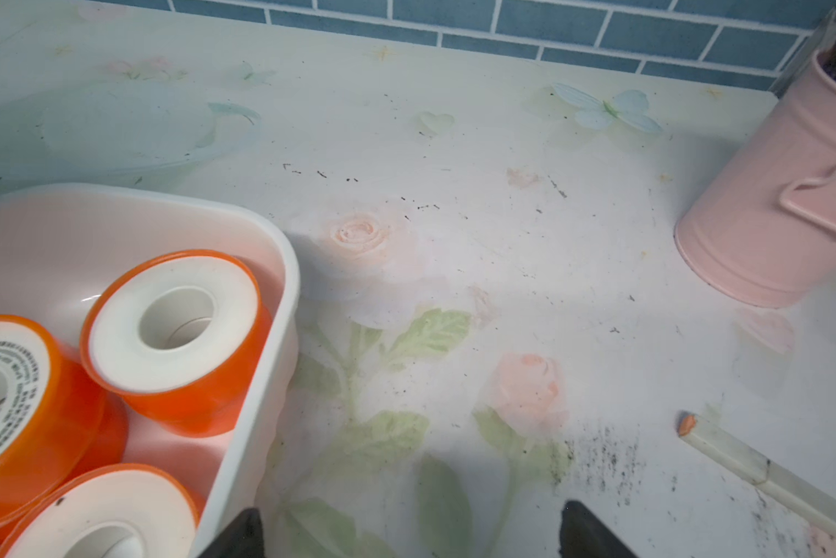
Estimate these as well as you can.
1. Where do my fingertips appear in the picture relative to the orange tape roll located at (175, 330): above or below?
Below
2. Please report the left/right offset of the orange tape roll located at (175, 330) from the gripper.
Left 11.3 centimeters
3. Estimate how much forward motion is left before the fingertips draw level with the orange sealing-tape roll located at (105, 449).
5.7 centimeters
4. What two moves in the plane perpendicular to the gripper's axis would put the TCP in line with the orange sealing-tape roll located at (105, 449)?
Left 13.2 centimeters, then down 3.8 centimeters
